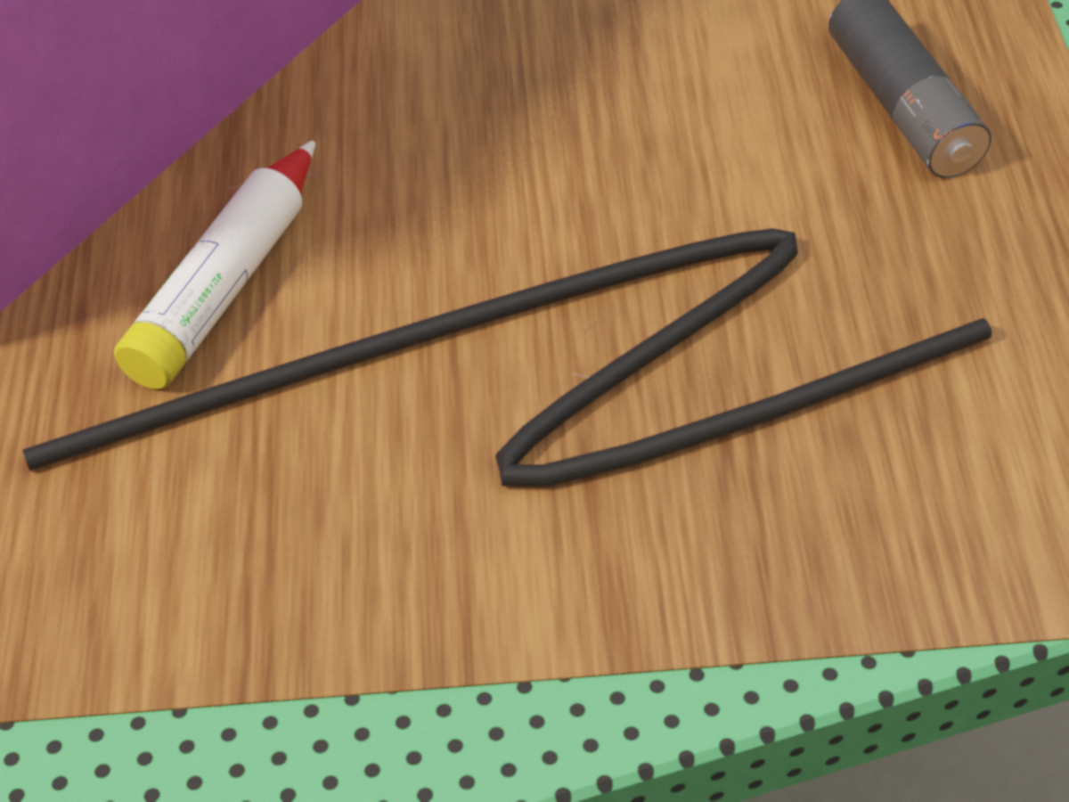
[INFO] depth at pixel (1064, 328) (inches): 20
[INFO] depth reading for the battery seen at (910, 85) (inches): 22
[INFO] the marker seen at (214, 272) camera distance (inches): 20
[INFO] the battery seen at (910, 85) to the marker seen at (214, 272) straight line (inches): 8
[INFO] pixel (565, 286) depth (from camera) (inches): 20
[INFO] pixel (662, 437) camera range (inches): 19
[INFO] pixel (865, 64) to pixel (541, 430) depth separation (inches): 3
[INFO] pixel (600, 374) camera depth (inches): 19
